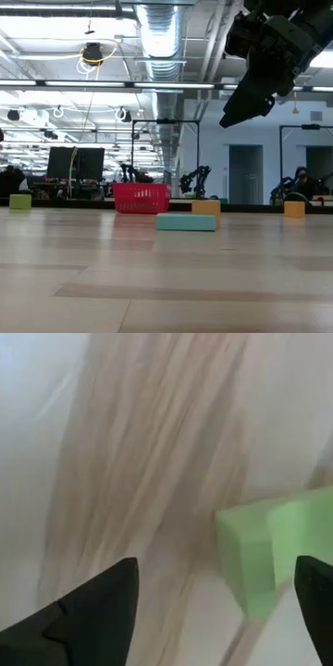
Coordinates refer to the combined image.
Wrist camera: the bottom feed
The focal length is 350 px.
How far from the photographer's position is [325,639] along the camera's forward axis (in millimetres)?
84

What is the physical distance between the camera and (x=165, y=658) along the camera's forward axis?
0.466ft

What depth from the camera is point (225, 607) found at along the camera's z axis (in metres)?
0.140

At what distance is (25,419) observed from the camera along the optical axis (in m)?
0.111

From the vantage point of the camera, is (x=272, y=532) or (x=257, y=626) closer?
(x=272, y=532)

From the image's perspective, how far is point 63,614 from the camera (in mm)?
68

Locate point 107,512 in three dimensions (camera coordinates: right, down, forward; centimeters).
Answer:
(-2.0, 0.5, 12.3)

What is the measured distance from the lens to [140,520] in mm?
125

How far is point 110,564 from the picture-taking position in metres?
0.128

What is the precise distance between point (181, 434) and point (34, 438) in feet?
0.157

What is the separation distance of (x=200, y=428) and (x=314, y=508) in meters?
0.050

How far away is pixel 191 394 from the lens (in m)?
0.117

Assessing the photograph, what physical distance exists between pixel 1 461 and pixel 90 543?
3.9cm

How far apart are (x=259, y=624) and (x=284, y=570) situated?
0.034m

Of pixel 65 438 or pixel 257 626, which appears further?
pixel 257 626

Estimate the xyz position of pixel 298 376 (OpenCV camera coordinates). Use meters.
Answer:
(0.047, -0.044, 0.121)
